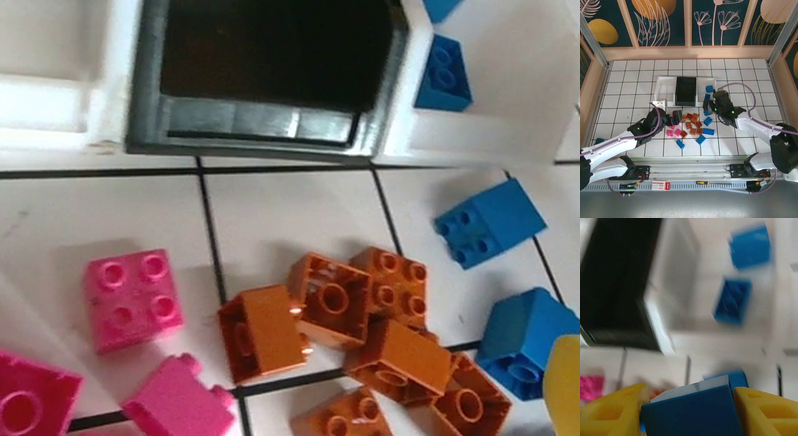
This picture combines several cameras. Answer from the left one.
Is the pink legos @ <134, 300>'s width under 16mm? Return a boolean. False
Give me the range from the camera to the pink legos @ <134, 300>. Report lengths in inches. Roughly 8.3in
